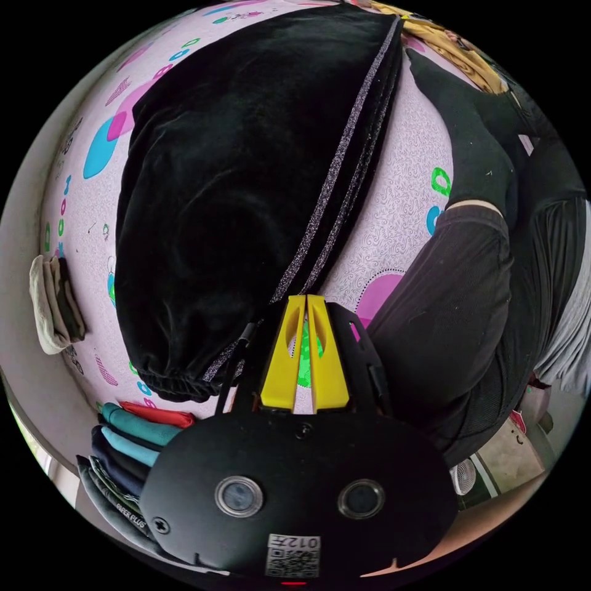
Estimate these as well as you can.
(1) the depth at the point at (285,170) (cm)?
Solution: Approximately 14.0 cm.
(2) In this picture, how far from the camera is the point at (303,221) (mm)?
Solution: About 162 mm from the camera.
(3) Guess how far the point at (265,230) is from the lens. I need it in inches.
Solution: Around 6.3 in.
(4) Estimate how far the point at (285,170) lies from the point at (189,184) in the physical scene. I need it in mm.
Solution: roughly 102 mm
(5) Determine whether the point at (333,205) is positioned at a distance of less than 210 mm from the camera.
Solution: Yes
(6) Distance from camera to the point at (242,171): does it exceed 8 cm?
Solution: Yes
